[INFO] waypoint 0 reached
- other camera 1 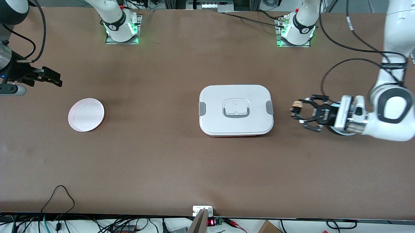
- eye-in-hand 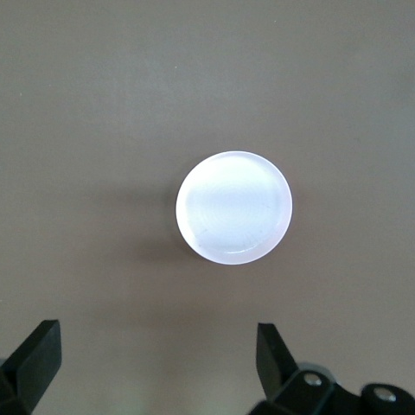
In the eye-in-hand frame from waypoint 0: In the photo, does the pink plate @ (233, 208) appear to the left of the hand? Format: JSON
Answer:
{"result": false}
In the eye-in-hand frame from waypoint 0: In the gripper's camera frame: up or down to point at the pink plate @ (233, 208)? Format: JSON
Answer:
{"result": "up"}
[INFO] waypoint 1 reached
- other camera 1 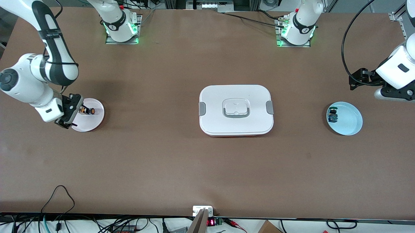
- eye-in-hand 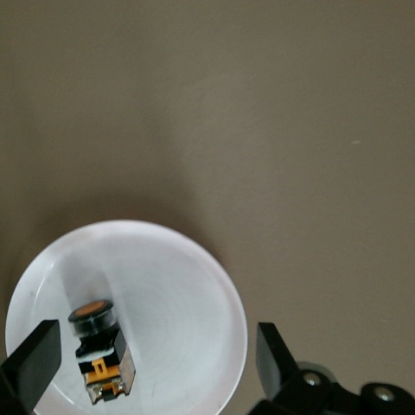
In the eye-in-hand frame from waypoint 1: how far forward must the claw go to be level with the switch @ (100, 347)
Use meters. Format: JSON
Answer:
{"result_m": 0.068}
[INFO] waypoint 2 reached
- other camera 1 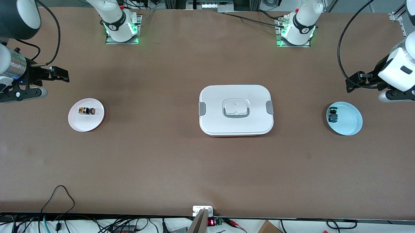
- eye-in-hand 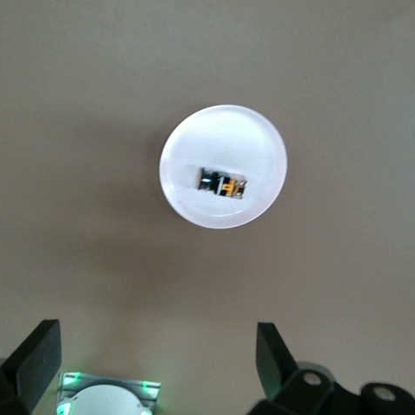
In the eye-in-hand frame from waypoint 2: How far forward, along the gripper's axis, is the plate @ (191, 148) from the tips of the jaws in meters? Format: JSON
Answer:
{"result_m": 0.335}
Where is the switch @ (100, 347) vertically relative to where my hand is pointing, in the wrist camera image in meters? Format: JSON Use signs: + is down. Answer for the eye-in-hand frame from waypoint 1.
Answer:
{"down_m": 0.046}
